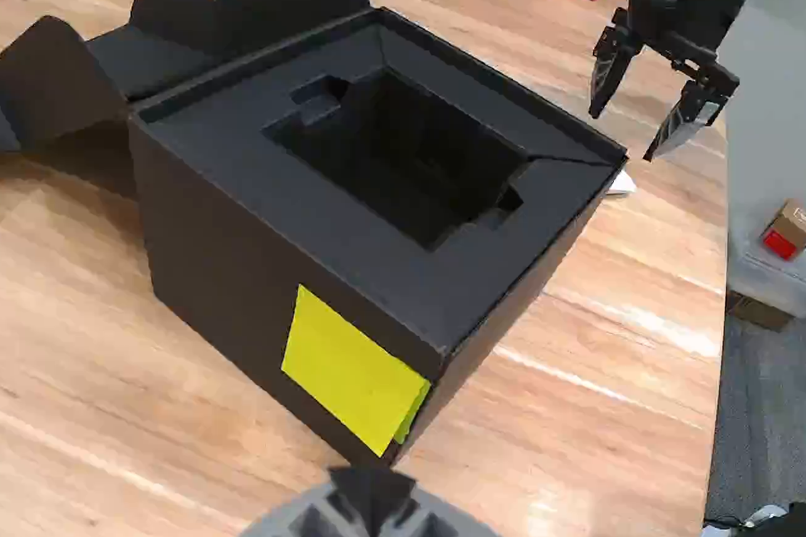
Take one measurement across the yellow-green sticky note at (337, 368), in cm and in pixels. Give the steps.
Actual size ≈ 8.3 cm
Endpoints: (289, 332), (410, 423)
Size in the image = √((410 − 289)² + (423 − 332)²) = 151 px
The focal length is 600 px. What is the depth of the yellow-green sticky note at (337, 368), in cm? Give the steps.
Depth = focal length × actual size ÷ size in the image = 600 × 8.3 ÷ 151 = 33.0 cm
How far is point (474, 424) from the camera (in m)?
0.415
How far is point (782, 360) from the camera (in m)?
1.613
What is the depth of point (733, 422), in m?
1.440
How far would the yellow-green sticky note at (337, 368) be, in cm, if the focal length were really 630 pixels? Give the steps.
Depth = focal length × actual size ÷ size in the image = 630 × 8.3 ÷ 151 = 34.6 cm
